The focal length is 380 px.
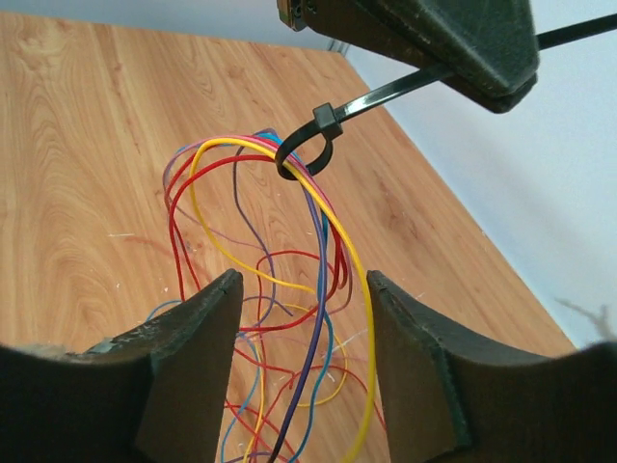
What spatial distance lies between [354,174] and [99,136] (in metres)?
0.330

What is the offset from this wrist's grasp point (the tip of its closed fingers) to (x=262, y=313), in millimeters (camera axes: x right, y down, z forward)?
(-35, 61, 210)

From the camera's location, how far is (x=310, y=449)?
0.300 m

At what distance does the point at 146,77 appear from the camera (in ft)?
1.679

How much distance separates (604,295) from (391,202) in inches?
11.71

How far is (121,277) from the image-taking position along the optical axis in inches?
13.01

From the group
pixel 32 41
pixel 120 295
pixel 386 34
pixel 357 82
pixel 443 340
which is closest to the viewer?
pixel 443 340

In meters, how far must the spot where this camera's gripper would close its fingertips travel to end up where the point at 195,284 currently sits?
0.227

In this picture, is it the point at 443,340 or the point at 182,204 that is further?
the point at 182,204

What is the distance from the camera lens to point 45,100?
42.3cm

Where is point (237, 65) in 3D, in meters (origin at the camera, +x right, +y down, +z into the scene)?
(-0.113, -0.271, 0.617)

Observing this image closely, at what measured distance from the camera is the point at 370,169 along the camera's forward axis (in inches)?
22.45

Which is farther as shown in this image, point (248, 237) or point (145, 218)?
point (248, 237)

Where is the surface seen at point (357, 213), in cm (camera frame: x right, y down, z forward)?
(6.8, -2.0, 49.6)

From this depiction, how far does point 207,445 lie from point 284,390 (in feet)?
0.772

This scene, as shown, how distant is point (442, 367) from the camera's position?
0.076 metres

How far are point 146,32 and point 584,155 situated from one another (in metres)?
0.655

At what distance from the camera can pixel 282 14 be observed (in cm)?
14.4

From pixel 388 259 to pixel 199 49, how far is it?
45.1 cm

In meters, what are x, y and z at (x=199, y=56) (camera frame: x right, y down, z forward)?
(-0.169, -0.274, 0.592)

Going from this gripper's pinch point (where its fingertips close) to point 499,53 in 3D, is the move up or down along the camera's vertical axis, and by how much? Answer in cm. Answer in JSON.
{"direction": "up", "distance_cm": 6.1}

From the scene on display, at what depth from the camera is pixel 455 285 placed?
0.479 metres

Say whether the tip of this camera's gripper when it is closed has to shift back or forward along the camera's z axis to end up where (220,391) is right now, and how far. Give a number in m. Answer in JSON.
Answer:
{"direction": "back", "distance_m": 0.033}

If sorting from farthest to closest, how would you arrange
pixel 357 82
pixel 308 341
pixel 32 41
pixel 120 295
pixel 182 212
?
1. pixel 357 82
2. pixel 32 41
3. pixel 182 212
4. pixel 308 341
5. pixel 120 295

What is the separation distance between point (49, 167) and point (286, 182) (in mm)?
258

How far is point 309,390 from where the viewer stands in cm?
33.0

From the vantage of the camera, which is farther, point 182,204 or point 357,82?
point 357,82
